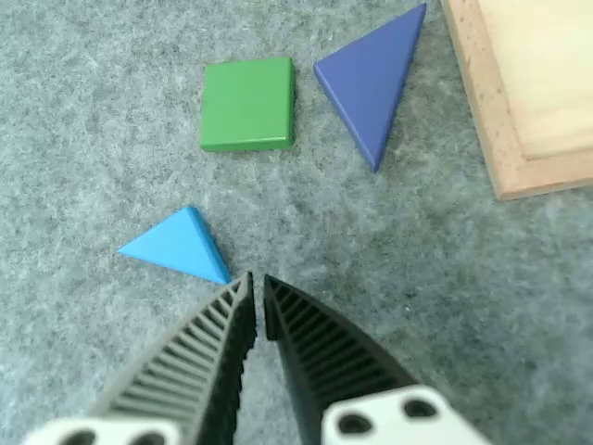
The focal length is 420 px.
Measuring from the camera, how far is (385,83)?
0.158m

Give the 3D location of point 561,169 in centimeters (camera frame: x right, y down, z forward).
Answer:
(8.7, -1.5, 13.5)

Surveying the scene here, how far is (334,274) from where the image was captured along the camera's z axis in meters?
0.147

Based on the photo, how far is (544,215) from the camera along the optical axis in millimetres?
141

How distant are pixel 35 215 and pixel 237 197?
0.090m

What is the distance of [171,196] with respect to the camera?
16.5 centimetres

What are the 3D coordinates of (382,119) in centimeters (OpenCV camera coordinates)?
(3.4, -3.5, 15.2)

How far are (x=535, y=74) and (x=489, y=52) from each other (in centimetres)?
1.7

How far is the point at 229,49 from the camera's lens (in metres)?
0.176

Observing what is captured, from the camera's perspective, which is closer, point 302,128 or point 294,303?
point 294,303

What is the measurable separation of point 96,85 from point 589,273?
198mm

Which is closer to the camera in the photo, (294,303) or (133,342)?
(294,303)

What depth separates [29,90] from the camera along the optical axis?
0.616ft

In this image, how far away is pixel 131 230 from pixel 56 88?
0.247ft

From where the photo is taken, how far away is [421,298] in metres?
0.142

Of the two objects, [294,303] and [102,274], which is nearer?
[294,303]

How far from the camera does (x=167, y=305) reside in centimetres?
15.9

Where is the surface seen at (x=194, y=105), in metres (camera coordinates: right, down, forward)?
(-0.038, -0.046, 0.172)

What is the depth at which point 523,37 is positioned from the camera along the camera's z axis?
0.482 ft

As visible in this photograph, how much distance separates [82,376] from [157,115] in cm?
10.7

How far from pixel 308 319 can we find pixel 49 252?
12.4 centimetres
